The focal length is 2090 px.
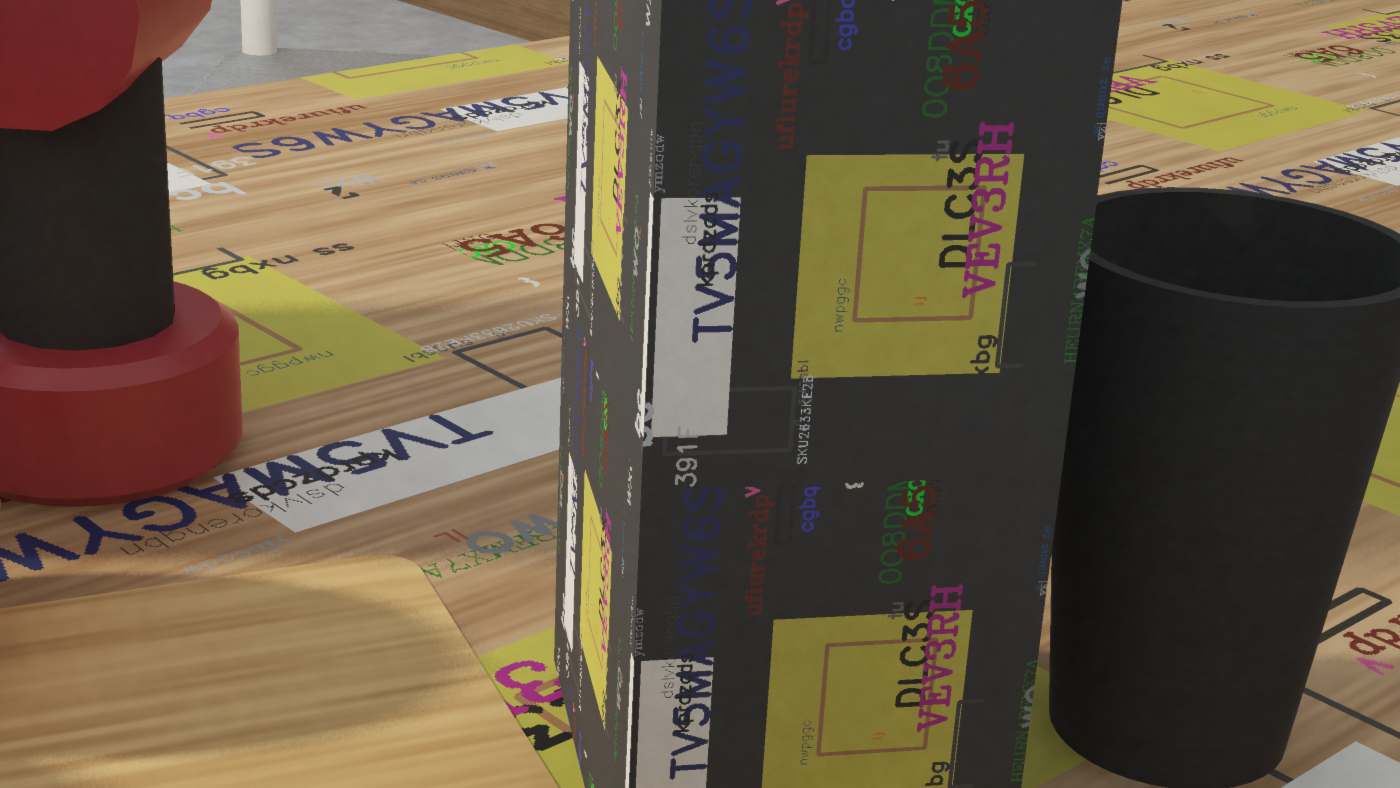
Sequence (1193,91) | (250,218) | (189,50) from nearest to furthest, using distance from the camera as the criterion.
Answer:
(250,218) < (1193,91) < (189,50)

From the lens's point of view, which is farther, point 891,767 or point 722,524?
point 891,767

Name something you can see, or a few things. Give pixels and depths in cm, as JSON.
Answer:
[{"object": "cup", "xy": [1213, 473], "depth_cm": 36.8}]

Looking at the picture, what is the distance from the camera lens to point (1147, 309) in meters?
0.36

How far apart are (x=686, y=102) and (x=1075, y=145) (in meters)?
0.06

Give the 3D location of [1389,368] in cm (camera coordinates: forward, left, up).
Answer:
(36.8, -12.2, 0.4)

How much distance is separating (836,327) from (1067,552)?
10.8 cm

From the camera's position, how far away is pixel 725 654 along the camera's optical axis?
12.99 inches

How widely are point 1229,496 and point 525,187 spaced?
405 mm

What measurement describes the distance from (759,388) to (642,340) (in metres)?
0.02

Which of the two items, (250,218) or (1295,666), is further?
(250,218)

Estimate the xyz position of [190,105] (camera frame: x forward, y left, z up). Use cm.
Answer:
(80.9, 19.8, 11.2)

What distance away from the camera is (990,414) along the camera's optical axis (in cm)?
32.2

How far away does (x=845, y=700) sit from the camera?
33.8 cm

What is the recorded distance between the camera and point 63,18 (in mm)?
445

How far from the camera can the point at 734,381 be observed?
1.022 ft

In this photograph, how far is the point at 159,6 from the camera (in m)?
0.46

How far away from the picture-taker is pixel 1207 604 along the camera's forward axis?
38.1 centimetres
